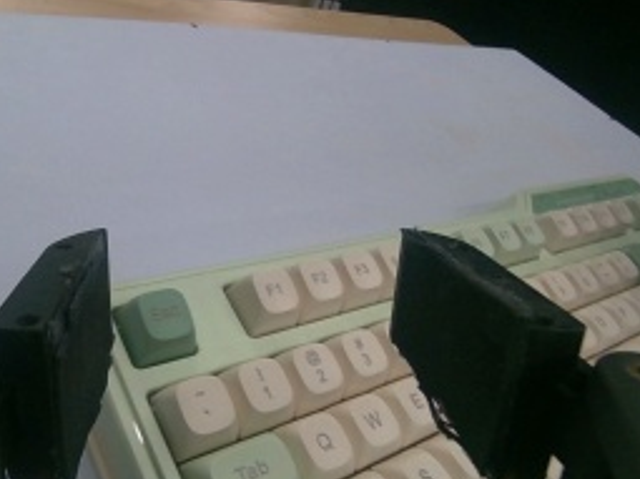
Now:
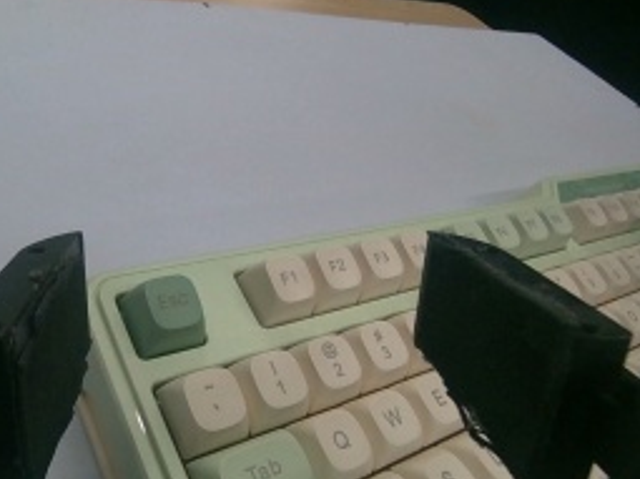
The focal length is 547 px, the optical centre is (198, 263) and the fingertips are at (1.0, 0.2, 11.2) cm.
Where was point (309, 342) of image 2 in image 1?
[295, 349]
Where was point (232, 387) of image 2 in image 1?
[221, 393]
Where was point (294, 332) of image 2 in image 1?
[280, 341]
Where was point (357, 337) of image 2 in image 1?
[339, 344]
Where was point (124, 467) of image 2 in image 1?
[122, 473]
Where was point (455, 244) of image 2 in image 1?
[426, 241]
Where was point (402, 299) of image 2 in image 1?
[381, 309]
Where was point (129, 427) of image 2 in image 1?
[125, 433]
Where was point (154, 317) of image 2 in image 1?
[147, 329]
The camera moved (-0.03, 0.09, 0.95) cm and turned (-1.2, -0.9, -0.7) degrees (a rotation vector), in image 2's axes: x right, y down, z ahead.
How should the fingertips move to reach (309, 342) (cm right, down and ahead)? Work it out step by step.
Match in image 1: (295, 349)
Lens distortion: small
With the camera's turn undone = (295, 349) rotated by (1.2, 0.9, 0.7) degrees = (303, 339)
Disparity in x = 303 - 309 = -6 px, too small to triangulate
Depth by eye ≈ 14.6 cm
Right of the camera = (x - centre x) * depth / focal length = (309 - 198) * 14.6 / 547 = 3.0 cm
Down from the camera = (y - centre y) * depth / focal length = (342 - 263) * 14.6 / 547 = 2.1 cm
Offset = (right, down, depth) - fingertips = (3.0, 2.1, 14.6) - (1.0, 0.2, 11.2) = (2.0, 1.9, 3.4) cm
Would the fingertips close on that exact spot? no
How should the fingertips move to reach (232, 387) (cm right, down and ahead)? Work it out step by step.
Match in image 1: (221, 393)
Lens distortion: small
With the camera's turn undone = (221, 393) rotated by (1.2, 0.9, 0.7) degrees = (228, 381)
Disparity in y = 381 - 387 = -6 px, too small to triangulate
Depth by eye ≈ 12.9 cm
Right of the camera = (x - centre x) * depth / focal length = (232 - 198) * 12.9 / 547 = 0.8 cm
Down from the camera = (y - centre y) * depth / focal length = (387 - 263) * 12.9 / 547 = 2.9 cm
Offset = (right, down, depth) - fingertips = (0.8, 2.9, 12.9) - (1.0, 0.2, 11.2) = (-0.2, 2.7, 1.7) cm
Would the fingertips close on that exact spot? no
